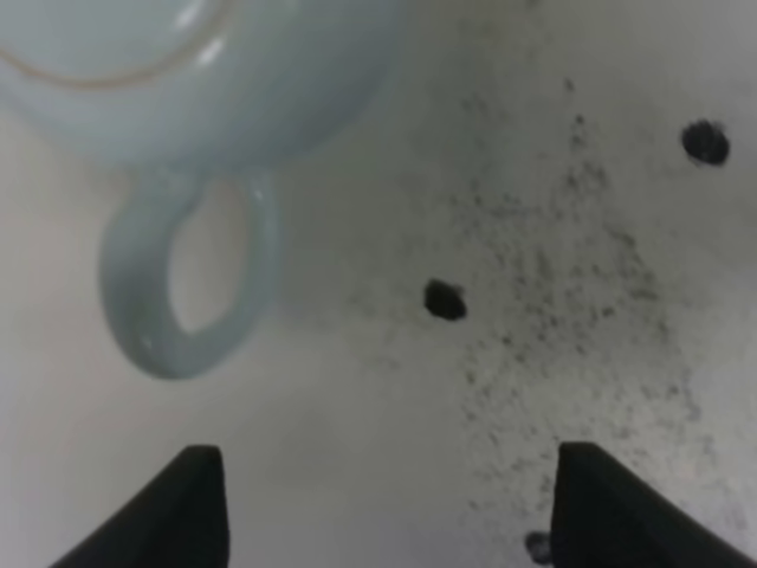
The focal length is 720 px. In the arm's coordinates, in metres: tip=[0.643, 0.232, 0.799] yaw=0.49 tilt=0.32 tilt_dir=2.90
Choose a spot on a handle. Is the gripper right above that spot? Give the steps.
Handle: at (150, 337)
Where the gripper would land: (444, 383)
Error right in the image ≈ -0.075 m
Error up in the image ≈ 0.007 m
Image right, in the arm's axes = (cos(yaw), sin(yaw)) = (cos(0.49), sin(0.49)) = (0.882, 0.471)
Image up, in the arm's axes = (-sin(yaw), cos(yaw)) = (-0.471, 0.882)
Move = error right × image right + error up × image up = -0.075 × (0.882, 0.471) + 0.007 × (-0.471, 0.882) = (-0.069, -0.029) m
New position = tip + move = (0.643, 0.232) + (-0.069, -0.029) = (0.574, 0.203) m
Length of the move = √((-0.069)² + (-0.029)²) = 0.075 m
Lined up (within 0.02 m)? 0.075 ≥ 0.02, so no
